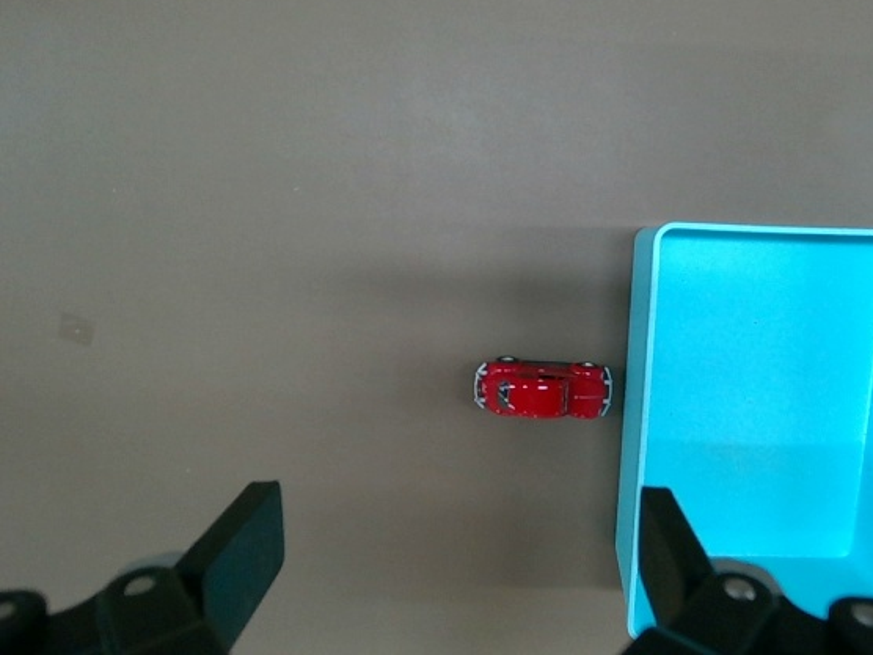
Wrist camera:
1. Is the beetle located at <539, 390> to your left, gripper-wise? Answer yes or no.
no
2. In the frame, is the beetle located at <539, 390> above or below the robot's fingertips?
above
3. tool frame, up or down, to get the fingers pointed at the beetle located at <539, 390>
down
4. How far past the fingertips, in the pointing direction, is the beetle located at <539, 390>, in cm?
around 31.5 centimetres
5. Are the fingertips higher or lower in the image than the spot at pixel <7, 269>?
lower
